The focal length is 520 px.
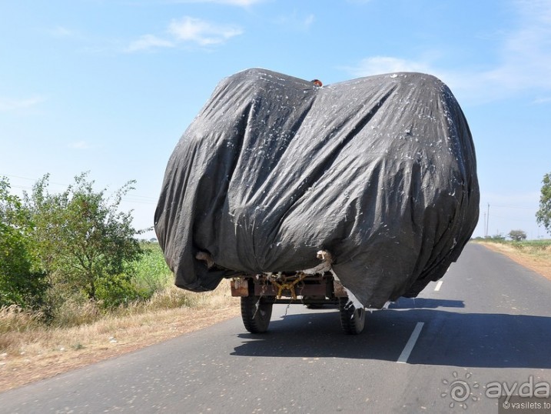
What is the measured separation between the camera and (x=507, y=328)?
27.1ft

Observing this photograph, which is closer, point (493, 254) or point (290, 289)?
point (290, 289)

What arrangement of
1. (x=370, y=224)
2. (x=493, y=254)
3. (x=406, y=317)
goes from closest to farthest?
(x=370, y=224), (x=406, y=317), (x=493, y=254)

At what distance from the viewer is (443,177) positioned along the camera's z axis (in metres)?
5.88

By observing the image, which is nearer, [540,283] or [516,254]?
[540,283]

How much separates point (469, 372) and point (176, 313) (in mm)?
6820

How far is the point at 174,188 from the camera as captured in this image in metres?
6.94

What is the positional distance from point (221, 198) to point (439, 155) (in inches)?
106

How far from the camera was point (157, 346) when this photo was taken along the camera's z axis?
24.6 ft

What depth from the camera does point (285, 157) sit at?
6644 mm

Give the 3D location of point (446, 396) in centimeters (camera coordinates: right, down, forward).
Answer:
(158, 175, 485)

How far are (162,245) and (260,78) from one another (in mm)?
2681

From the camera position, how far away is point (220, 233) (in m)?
6.62

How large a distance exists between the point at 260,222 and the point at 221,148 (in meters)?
1.15

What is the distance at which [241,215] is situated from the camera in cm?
643

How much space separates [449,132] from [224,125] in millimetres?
2835

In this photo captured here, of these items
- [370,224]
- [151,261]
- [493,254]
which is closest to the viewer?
[370,224]

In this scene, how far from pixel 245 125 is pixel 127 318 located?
5506 mm

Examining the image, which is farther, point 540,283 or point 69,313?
point 540,283

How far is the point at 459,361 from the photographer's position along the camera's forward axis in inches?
243

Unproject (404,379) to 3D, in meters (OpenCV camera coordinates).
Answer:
(1.33, 1.78, 5.39)

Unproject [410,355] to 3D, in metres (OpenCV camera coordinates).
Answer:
(1.66, 1.83, 6.44)

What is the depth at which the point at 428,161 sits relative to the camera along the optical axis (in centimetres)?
600
